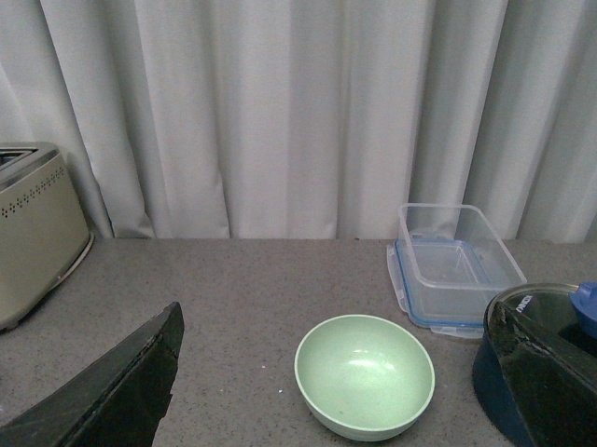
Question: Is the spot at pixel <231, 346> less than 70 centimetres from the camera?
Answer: yep

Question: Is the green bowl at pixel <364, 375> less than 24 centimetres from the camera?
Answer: nope

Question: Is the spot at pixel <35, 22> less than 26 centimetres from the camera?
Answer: nope

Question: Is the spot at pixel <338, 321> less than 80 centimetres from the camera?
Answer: yep

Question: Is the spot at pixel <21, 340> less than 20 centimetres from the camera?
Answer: nope

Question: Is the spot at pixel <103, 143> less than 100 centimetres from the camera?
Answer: yep

